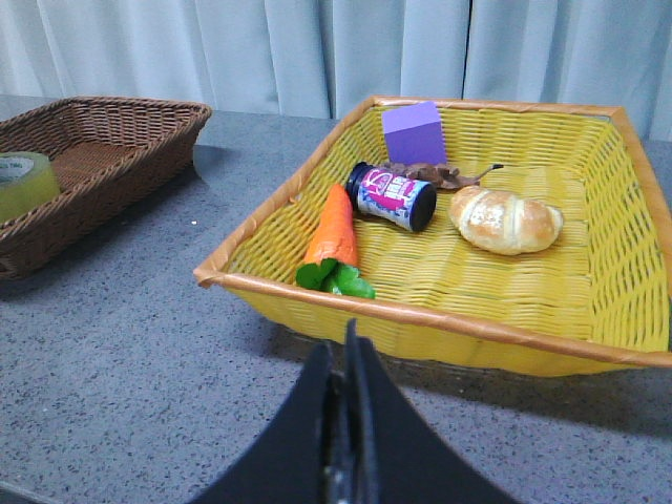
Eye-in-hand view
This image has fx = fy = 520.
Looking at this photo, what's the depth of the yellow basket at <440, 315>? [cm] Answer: around 28.6 cm
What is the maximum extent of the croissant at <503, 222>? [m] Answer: around 0.092 m
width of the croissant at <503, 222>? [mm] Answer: around 54 mm
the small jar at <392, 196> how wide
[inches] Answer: around 1.7 in
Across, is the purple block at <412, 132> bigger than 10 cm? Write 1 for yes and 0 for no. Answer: 0
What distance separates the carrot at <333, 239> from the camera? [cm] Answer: around 40.0 cm
